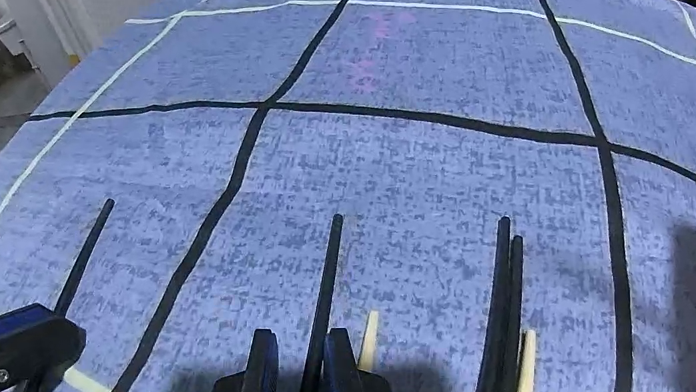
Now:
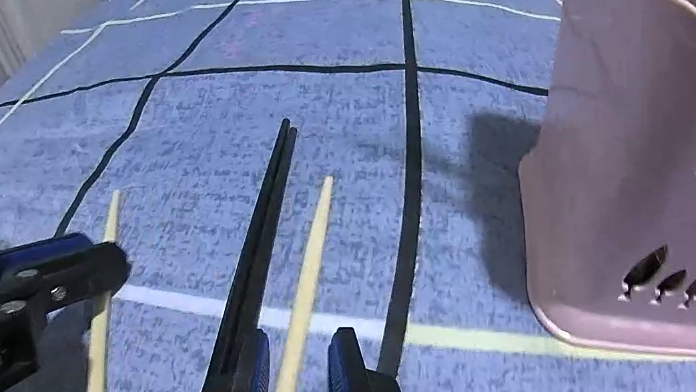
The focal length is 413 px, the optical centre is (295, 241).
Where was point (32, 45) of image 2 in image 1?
[95, 28]
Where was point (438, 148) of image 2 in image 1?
[645, 282]
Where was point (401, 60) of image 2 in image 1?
[588, 129]
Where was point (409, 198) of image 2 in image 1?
[621, 365]
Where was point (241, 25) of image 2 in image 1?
[364, 36]
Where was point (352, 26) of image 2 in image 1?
[508, 57]
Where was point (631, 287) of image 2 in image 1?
out of view
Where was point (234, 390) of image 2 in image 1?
on the gripper
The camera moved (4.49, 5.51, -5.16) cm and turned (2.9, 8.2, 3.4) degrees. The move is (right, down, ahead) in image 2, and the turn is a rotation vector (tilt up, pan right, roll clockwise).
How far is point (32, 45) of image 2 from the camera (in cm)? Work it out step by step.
Same point in image 1: (95, 28)
Lens distortion: too large to triangulate
Estimated depth ~ 94.4 cm
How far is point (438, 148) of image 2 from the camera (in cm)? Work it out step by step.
Same point in image 1: (645, 282)
Lens distortion: too large to triangulate
Estimated depth ~ 17.3 cm
